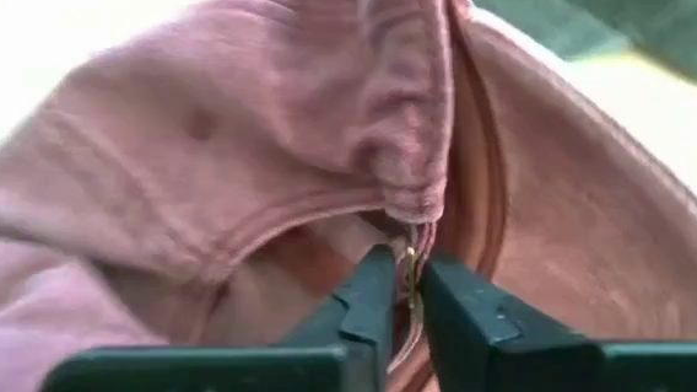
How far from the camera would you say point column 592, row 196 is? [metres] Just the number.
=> 0.113
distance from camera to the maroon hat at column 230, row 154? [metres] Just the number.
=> 0.122
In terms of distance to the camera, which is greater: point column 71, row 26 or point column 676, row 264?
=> point column 71, row 26
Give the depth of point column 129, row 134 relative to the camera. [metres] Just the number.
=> 0.124
